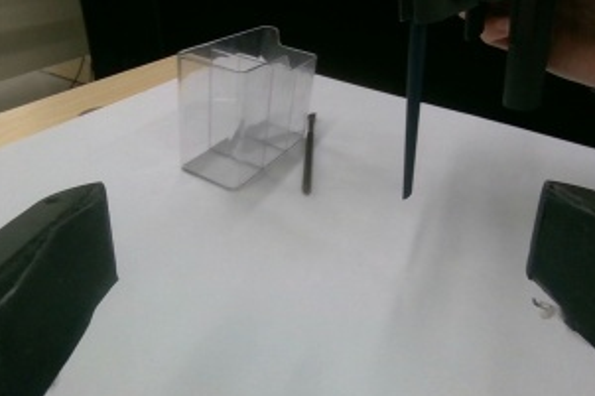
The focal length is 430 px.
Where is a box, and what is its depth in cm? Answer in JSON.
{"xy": [245, 105], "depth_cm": 31.0}
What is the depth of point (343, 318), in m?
0.25
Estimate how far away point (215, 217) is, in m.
0.32
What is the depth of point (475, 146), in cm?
46.0
